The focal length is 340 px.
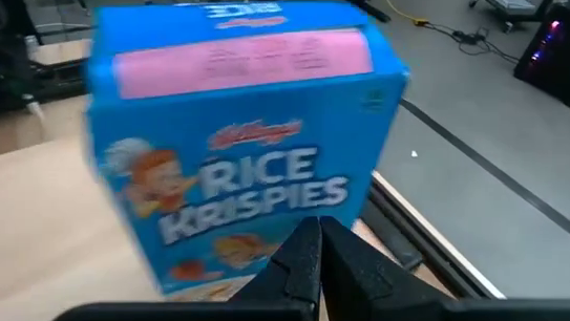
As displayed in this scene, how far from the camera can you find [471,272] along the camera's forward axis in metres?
0.32

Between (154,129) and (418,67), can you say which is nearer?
(154,129)

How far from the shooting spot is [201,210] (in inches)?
3.59

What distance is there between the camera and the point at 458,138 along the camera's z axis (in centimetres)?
183.3

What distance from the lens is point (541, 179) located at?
5.386 ft

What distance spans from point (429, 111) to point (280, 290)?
7.033ft

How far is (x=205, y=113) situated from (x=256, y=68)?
15mm

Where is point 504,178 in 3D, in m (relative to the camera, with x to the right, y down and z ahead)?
(1.067, 0.090, 1.629)

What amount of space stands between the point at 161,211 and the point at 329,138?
0.155 feet

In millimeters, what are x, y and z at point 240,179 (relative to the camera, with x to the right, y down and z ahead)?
(-11, 5, 89)

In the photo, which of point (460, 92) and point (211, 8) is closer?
point (211, 8)

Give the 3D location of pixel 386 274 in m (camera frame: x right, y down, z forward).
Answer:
(0.020, 0.023, 0.066)

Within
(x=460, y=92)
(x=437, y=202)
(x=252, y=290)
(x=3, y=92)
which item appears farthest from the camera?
(x=460, y=92)

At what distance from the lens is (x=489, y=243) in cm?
135.7

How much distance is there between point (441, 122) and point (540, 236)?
77.8 cm

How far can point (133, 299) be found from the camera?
163 millimetres

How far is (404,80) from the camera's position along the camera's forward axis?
84 mm

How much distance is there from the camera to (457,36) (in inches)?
109.78

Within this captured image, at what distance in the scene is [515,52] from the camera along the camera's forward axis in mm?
2652

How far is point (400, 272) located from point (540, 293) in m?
1.54

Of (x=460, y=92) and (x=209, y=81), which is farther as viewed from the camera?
(x=460, y=92)

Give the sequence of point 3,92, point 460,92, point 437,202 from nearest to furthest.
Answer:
point 3,92 → point 437,202 → point 460,92

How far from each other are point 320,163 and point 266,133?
0.067ft
